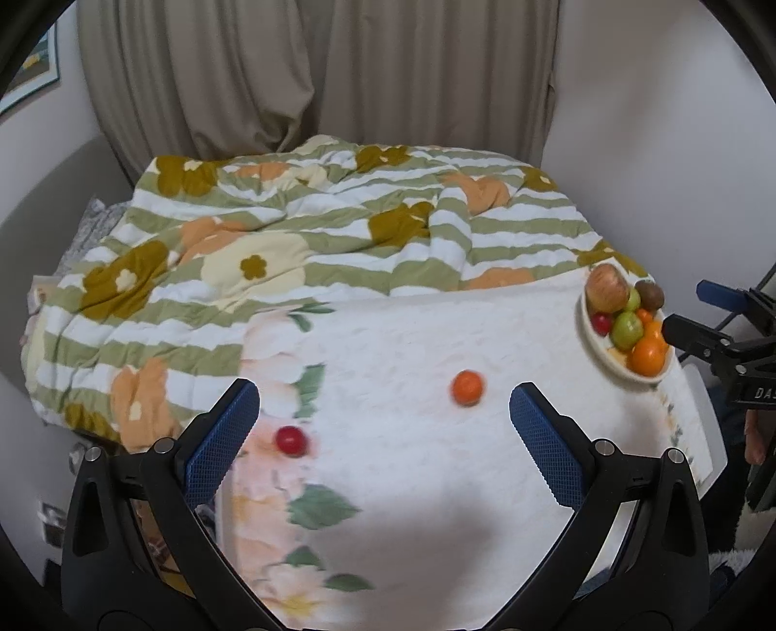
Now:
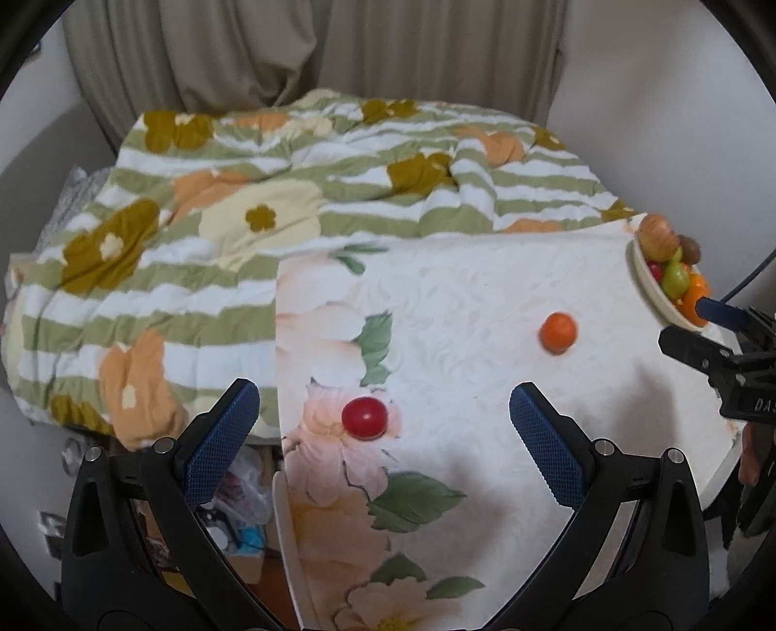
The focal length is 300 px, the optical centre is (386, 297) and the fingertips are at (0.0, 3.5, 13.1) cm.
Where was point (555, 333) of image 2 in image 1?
[460, 389]
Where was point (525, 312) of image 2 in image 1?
[443, 368]
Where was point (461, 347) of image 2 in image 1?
[376, 396]
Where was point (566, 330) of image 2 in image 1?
[471, 387]
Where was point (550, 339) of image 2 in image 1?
[458, 393]
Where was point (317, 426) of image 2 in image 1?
[261, 443]
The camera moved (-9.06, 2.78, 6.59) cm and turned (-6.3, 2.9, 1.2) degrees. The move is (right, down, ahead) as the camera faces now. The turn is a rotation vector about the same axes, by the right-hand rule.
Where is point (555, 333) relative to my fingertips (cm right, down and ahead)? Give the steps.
Match in image 1: (460, 389)
Lens distortion: too large to triangulate
Depth by eye ≈ 23.8 cm
Right of the camera ≈ 15.2 cm
Down from the camera ≈ 3.3 cm
From the fingertips = (right, down, depth) - fingertips = (15.2, 3.3, 23.8) - (0.0, 3.5, 13.1) = (15.2, -0.2, 10.7) cm
Would the fingertips close on that exact spot? no
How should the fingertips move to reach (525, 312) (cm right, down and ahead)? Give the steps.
Match in image 1: (443, 368)
Lens distortion: too large to triangulate
Depth by eye ≈ 27.7 cm
Right of the camera ≈ 13.9 cm
Down from the camera ≈ 1.6 cm
From the fingertips = (right, down, depth) - fingertips = (13.9, 1.6, 27.7) - (0.0, 3.5, 13.1) = (13.9, -1.9, 14.6) cm
Would the fingertips close on that exact spot? no
